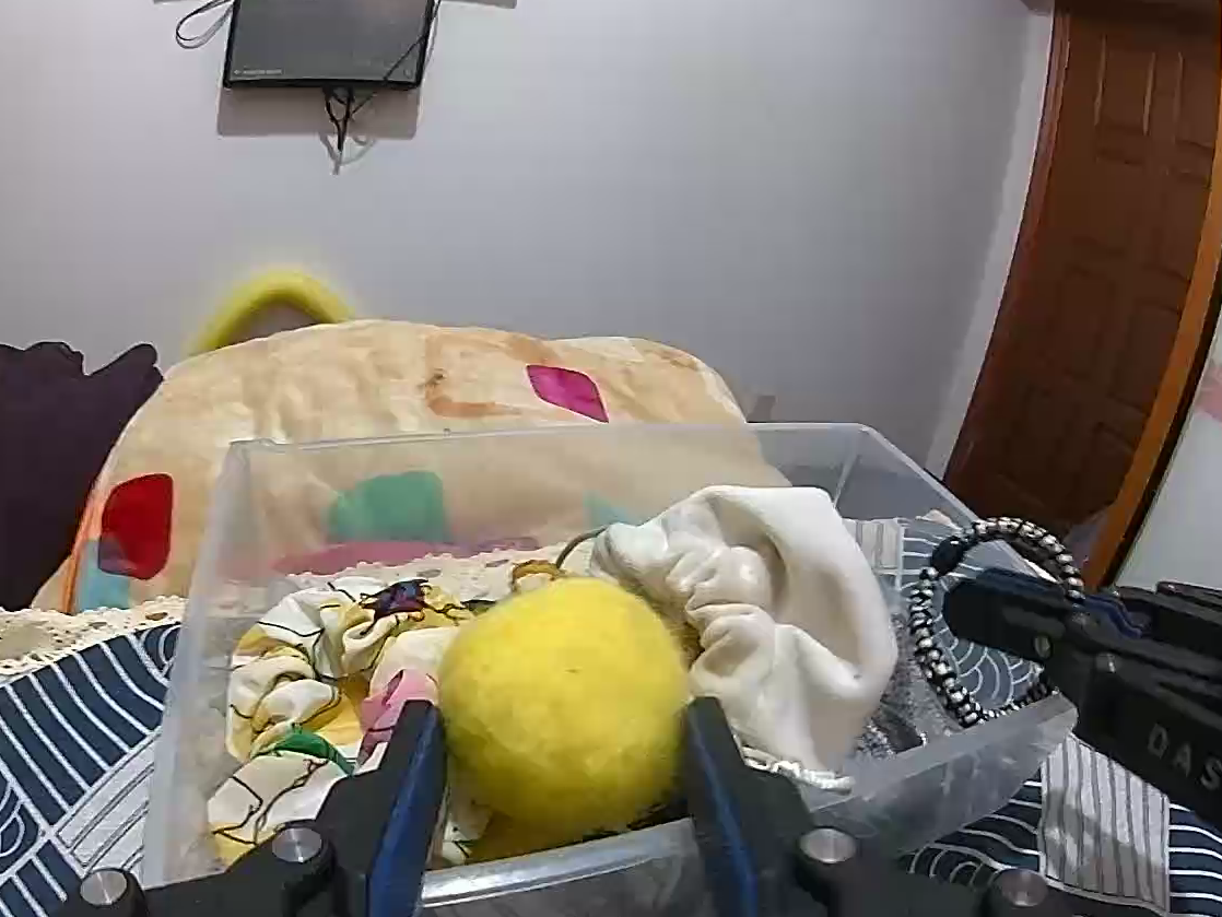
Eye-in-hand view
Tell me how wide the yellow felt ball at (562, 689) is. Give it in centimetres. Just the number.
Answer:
4.3
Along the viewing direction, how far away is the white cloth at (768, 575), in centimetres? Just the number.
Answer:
14.9
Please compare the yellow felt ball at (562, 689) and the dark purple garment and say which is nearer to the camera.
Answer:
yellow felt ball
